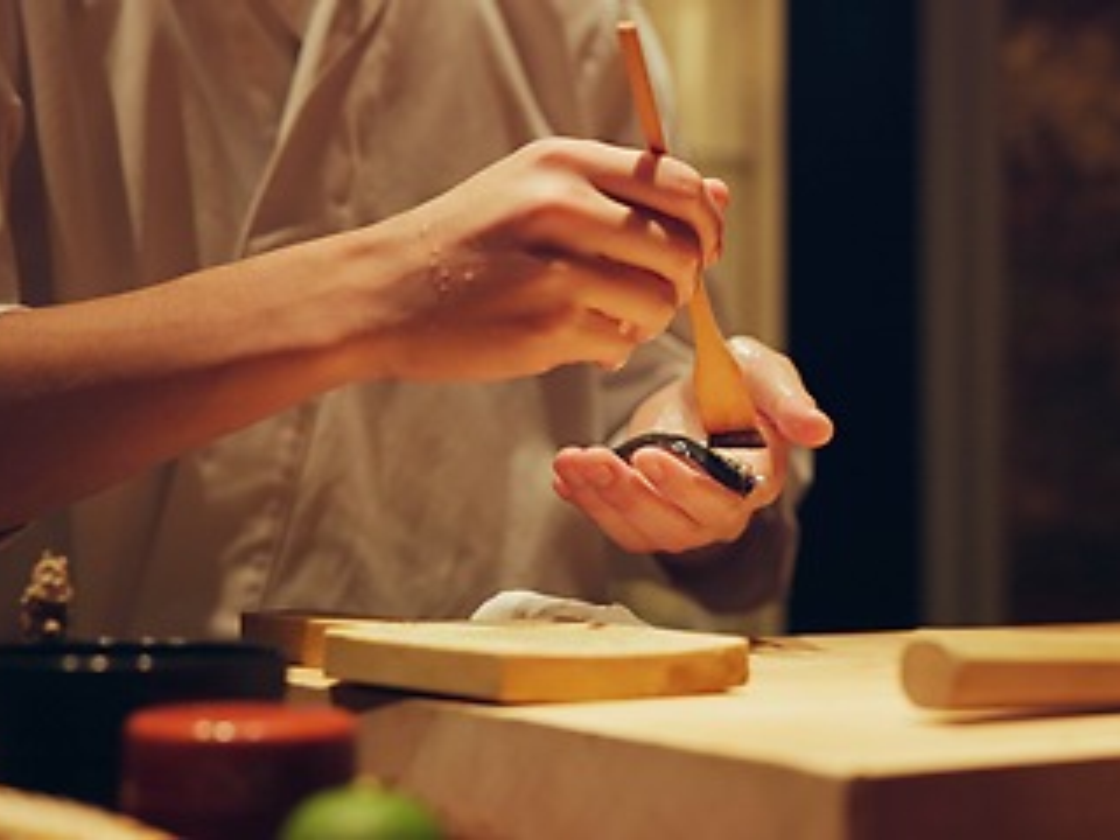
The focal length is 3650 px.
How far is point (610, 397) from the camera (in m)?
1.93
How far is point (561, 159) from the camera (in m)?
1.45
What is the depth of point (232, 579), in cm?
175.5
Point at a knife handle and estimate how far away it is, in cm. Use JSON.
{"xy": [1086, 670], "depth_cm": 124.1}
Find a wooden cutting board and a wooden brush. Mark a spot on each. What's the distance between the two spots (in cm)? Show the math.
Wooden cutting board: pixel (533, 659), depth: about 127.9 cm
Wooden brush: pixel (712, 344), depth: about 155.7 cm
Offset across the image: about 13.0 cm
Depth offset = 155.7 - 127.9 = 27.8 cm
Straight-line distance = sqrt(offset across the image^2 + depth offset^2) = sqrt(13.0^2 + 27.8^2) = 30.7 cm
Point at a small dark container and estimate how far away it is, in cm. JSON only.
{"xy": [96, 701], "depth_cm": 119.3}
